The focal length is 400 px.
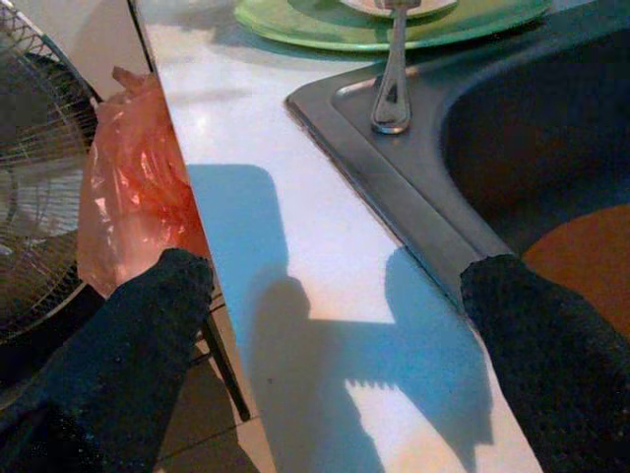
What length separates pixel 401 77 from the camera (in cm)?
22.5

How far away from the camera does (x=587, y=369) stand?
62mm

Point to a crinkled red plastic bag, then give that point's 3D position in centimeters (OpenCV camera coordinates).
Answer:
(138, 196), at (-20.0, -3.9, 45.0)

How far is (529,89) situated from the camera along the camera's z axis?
0.255m

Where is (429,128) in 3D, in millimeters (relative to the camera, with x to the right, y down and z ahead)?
(60, -52, 199)

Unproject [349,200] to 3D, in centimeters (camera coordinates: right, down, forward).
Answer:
(1.6, -1.3, 17.1)

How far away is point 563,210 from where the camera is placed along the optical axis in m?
0.336

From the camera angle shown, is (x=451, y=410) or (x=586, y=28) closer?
(x=451, y=410)

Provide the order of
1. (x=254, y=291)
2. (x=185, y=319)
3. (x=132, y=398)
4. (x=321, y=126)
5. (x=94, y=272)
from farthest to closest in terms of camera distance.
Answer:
(x=94, y=272)
(x=321, y=126)
(x=254, y=291)
(x=185, y=319)
(x=132, y=398)

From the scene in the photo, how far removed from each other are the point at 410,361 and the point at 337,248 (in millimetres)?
52

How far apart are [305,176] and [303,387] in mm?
100

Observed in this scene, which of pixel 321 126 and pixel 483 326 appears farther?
pixel 321 126

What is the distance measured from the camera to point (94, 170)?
45.0cm

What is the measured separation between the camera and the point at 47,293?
0.538m

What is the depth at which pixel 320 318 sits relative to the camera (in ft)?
0.441

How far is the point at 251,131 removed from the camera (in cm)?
22.4

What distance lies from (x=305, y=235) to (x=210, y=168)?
7.6 cm

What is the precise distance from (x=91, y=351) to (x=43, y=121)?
56.2 cm
